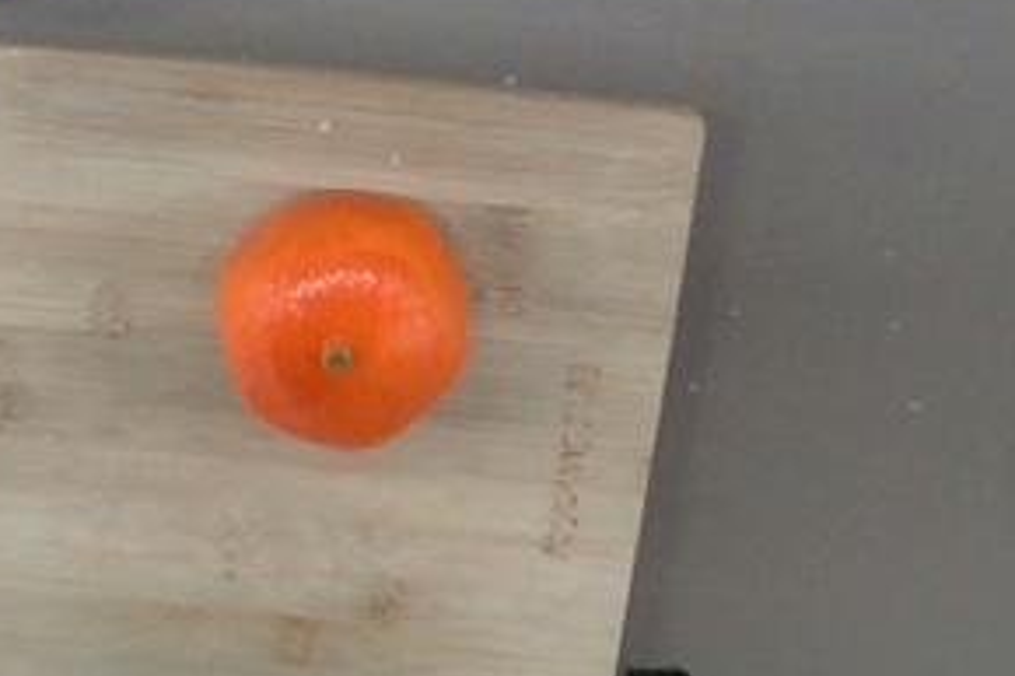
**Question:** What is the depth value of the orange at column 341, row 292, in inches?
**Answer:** The camera is 14.7 in from the orange at column 341, row 292.

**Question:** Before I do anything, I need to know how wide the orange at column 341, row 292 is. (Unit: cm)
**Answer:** 7.0 cm

